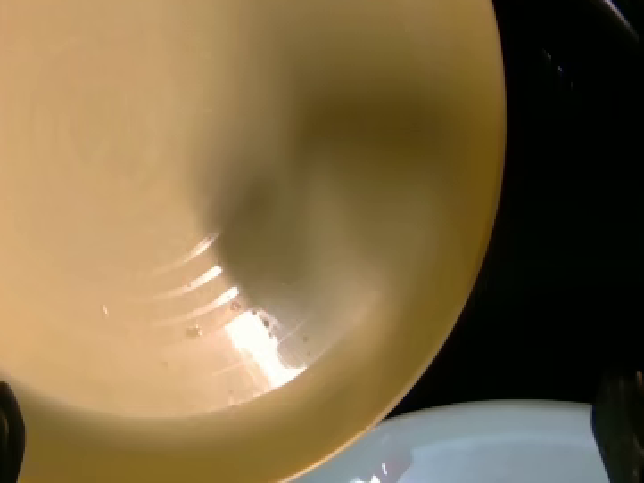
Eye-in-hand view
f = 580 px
The along-axis distance from the fingertips to the yellow plate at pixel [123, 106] works out to 7 cm.
In the camera picture, the jaws need to travel toward the yellow plate by going up.
Relative to my fingers, the yellow plate is on my left.
